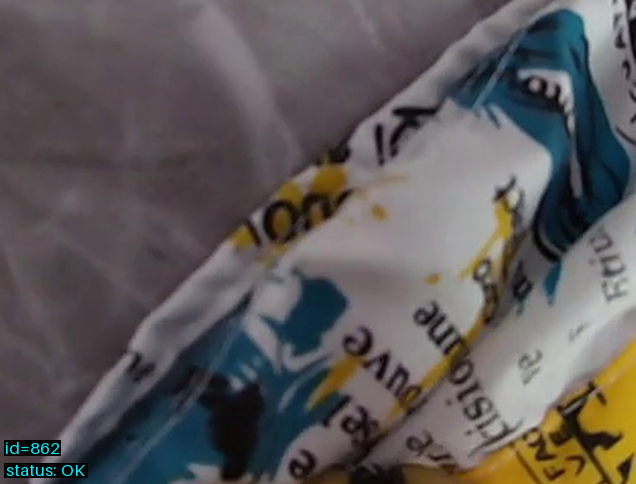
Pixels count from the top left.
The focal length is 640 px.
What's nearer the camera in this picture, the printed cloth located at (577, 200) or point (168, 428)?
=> Point (168, 428), it seems.
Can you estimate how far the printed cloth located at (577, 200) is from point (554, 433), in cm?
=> Looks like 3.7cm.
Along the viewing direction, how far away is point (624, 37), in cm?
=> 9.8cm from the camera.
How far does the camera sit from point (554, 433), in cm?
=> 9.3cm.
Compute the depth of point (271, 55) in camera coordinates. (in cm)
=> I'd estimate 8.6cm.
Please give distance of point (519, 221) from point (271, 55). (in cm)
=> Just about 4.2cm.
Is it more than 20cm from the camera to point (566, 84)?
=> no
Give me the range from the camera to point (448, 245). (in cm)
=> It's 8.2cm away.
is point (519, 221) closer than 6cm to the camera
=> no
